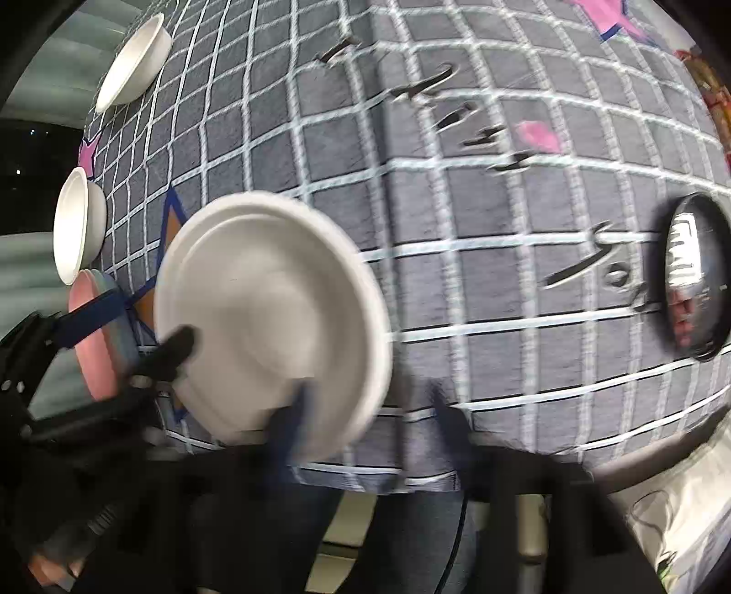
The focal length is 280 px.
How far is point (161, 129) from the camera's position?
13.1cm

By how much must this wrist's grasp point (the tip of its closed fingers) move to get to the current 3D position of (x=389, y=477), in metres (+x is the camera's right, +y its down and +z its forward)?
(0.011, 0.062, 0.013)

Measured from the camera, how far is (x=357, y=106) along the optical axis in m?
0.107

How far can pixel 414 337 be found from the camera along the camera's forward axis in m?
0.121

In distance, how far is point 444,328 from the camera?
117 millimetres

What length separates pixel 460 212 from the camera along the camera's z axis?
108mm

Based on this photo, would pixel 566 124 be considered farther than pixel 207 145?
No

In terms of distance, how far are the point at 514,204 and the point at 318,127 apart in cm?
9.7

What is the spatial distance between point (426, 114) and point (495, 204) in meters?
0.051

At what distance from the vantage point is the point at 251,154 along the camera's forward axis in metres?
0.121

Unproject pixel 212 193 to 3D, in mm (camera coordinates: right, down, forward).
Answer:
(-86, -64, 129)

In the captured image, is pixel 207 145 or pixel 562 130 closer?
pixel 562 130

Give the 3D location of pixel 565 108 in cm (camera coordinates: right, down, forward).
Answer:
(9.8, -10.0, 8.5)

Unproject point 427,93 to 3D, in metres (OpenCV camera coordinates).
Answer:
(0.028, -0.100, 0.100)

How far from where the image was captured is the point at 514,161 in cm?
10.0

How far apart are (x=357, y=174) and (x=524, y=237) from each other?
0.078 meters

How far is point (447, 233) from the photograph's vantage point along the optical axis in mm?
111

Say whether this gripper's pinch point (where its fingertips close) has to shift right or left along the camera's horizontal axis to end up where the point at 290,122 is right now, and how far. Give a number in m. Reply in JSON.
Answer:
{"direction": "left", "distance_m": 0.040}

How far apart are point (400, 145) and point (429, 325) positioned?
0.080 m

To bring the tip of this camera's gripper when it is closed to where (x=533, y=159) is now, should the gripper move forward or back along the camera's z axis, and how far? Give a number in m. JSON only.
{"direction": "back", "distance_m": 0.033}

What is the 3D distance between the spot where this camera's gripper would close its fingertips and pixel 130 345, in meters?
0.205

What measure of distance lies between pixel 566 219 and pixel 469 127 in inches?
2.37

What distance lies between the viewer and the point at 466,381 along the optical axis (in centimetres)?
12.0
